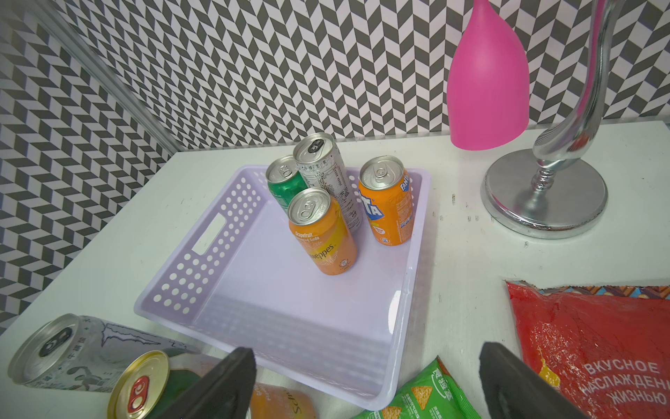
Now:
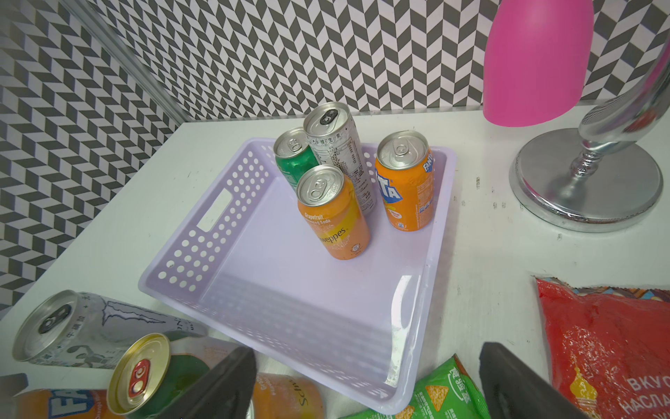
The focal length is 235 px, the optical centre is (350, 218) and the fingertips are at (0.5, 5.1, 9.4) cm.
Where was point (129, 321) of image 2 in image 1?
[127, 342]
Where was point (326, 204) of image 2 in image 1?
[314, 223]
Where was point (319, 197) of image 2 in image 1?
[308, 217]
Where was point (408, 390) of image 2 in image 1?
[392, 389]
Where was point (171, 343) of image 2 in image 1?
[170, 358]
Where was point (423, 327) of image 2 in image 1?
[404, 331]
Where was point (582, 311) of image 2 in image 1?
[546, 309]
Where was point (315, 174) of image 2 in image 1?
[304, 197]
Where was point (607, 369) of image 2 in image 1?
[567, 357]
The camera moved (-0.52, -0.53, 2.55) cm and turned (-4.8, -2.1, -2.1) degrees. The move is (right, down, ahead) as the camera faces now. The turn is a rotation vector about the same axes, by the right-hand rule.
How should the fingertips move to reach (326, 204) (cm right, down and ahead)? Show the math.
Same point in image 1: (314, 223)
Lens distortion: small
Without the rotation = (314, 223) rotated by (4.8, 2.1, 2.1) degrees = (323, 202)
Disparity in x = 323 - 326 = -3 px, too small to triangulate
Depth by eye ~ 23.8 cm
Right of the camera = (x - centre x) * depth / focal length = (326 - 350) * 23.8 / 235 = -2.4 cm
Down from the camera = (y - centre y) * depth / focal length = (204 - 218) * 23.8 / 235 = -1.4 cm
From the fingertips = (right, down, depth) - fingertips = (-2.4, -1.4, 23.8) - (0.5, 5.1, 9.4) = (-2.9, -6.5, 14.4) cm
If I closed now, would that point be between the fingertips? no
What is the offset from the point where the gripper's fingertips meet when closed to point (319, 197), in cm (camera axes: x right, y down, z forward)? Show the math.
Same point in image 1: (308, 217)
Lens distortion: small
Without the rotation = (308, 217) rotated by (4.8, 2.1, 2.1) degrees = (317, 196)
Disparity in x = 317 - 319 = -2 px, too small to triangulate
Depth by eye ~ 24.1 cm
Right of the camera ~ -3.2 cm
Down from the camera ~ -2.0 cm
From the fingertips = (right, down, depth) - fingertips = (-3.2, -2.0, 24.1) - (0.5, 5.1, 9.4) = (-3.7, -7.1, 14.7) cm
If I closed now, would that point be between the fingertips? no
